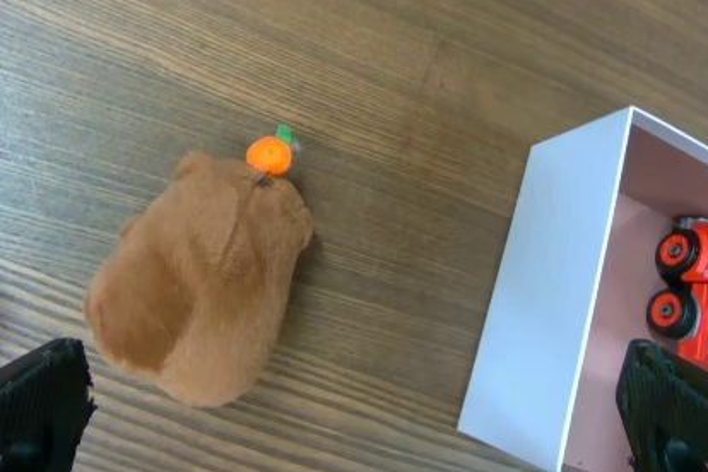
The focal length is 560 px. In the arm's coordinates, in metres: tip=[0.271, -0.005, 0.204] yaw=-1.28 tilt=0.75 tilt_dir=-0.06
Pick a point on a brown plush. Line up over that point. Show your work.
Brown plush: pixel (187, 300)
Spot straight below the gripper: (247, 330)
Offset right in the image ≈ -0.026 m
Offset up in the image ≈ 0.012 m
Image right, in the arm's axes = (cos(yaw), sin(yaw)) = (cos(-1.28), sin(-1.28)) = (0.287, -0.958)
Image up, in the arm's axes = (-sin(yaw), cos(yaw)) = (0.958, 0.287)
Move = offset right × image right + offset up × image up = -0.026 × (0.287, -0.958) + 0.012 × (0.958, 0.287) = (0.004, 0.028) m
Target = tip + move = (0.271, -0.005) + (0.004, 0.028) = (0.275, 0.023) m
Length of the move = √(0.004² + 0.028²) = 0.028 m
Lined up before moving (within 0.02 m)? 0.028 ≥ 0.02, so no
